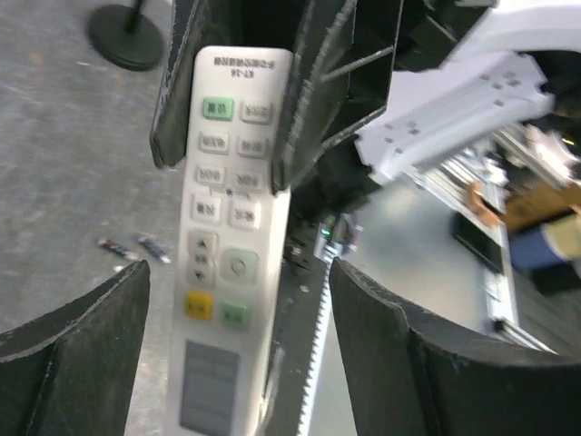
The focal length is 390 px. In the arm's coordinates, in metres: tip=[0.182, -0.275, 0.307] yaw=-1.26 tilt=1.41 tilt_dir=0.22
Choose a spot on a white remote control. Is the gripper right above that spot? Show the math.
White remote control: at (231, 236)
Where the gripper would land: (239, 269)
Error right in the picture ≈ -0.013 m
Error up in the picture ≈ 0.003 m
Picture right, in the arm's axes = (cos(yaw), sin(yaw)) = (cos(-1.26), sin(-1.26)) = (0.306, -0.952)
Picture up, in the arm's axes = (-sin(yaw), cos(yaw)) = (0.952, 0.306)
Move = error right × picture right + error up × picture up = -0.013 × (0.306, -0.952) + 0.003 × (0.952, 0.306) = (-0.001, 0.013) m
New position = tip + move = (0.182, -0.275) + (-0.001, 0.013) = (0.181, -0.262) m
Length of the move = √((-0.001)² + 0.013²) = 0.013 m
Lined up (within 0.02 m)? 0.013 < 0.02, so yes
